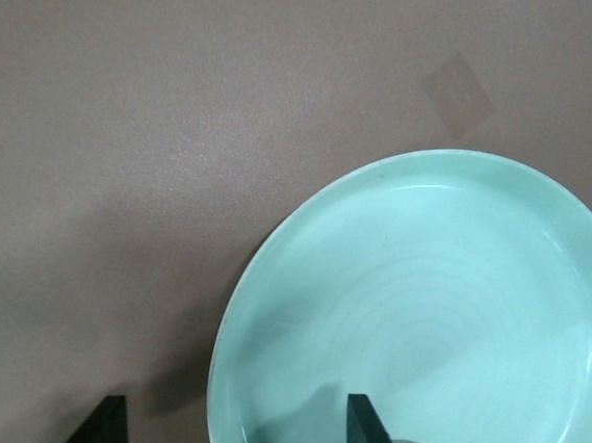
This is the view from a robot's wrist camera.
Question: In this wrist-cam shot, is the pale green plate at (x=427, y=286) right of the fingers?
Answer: yes

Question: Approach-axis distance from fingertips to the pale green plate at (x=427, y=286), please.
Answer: About 0.9 cm along the axis.

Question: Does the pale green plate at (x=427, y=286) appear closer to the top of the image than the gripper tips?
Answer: Yes.

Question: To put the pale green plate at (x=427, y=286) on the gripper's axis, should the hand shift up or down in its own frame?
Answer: Move the gripper up.

